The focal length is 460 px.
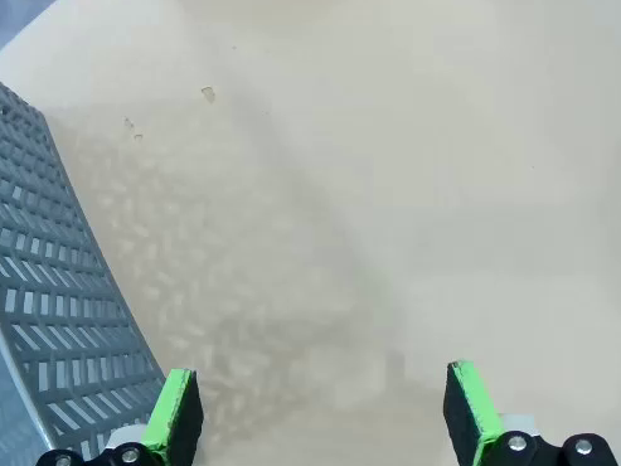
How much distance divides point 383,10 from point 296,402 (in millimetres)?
251

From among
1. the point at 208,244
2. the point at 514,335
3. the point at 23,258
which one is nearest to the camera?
the point at 23,258

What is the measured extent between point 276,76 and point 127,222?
13.3cm

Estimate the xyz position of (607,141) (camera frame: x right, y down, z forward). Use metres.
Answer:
(0.188, -0.058, 0.241)

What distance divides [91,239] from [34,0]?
1847 millimetres

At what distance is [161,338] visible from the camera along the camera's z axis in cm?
26.1

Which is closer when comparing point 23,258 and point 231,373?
point 23,258

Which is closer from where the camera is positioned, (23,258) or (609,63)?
(23,258)

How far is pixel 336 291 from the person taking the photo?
0.825 ft

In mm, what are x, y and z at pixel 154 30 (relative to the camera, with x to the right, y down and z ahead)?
(-115, -149, 298)

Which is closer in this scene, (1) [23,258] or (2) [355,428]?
(1) [23,258]

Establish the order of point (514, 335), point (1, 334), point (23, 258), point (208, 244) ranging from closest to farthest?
point (1, 334), point (23, 258), point (514, 335), point (208, 244)

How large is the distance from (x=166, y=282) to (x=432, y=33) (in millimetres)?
230

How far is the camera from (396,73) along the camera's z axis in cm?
26.7

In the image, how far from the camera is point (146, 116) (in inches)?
11.28

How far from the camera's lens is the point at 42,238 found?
21.4 cm

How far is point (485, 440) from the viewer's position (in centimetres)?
9.5

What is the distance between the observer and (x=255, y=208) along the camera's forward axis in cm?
26.5

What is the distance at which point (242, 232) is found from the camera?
0.867 ft

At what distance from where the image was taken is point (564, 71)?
0.826 feet

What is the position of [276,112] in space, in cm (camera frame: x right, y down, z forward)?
(-2.1, -7.4, 27.3)

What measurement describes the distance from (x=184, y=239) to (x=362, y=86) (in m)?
0.143

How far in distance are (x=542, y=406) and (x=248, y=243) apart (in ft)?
0.645
